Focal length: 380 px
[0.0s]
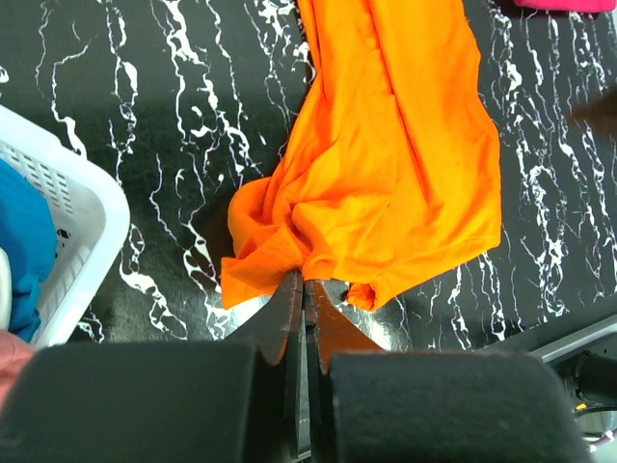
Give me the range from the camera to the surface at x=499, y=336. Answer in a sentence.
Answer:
I'd say 48.4 centimetres.
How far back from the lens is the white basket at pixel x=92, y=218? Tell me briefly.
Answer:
Looks like 26.6 centimetres.
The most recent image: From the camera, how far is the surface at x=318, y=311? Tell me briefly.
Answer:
10.3 centimetres, roughly.
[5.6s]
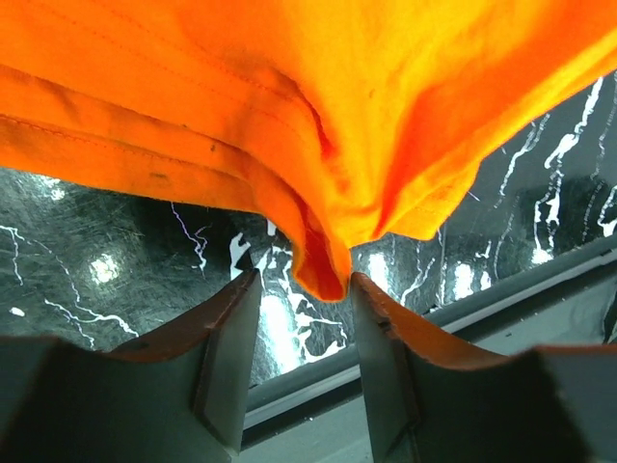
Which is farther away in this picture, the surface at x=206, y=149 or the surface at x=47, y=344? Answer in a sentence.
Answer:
The surface at x=206, y=149 is further away.
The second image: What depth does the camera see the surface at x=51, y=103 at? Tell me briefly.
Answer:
Approximately 9.6 centimetres.
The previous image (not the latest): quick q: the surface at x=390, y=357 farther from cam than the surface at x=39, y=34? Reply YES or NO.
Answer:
NO
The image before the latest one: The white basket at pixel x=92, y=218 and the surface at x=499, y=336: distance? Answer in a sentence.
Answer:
It's about 47.9 centimetres.
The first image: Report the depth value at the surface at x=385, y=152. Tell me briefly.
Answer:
Close to 41.5 centimetres.
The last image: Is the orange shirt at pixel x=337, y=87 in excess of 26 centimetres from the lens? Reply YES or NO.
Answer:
NO
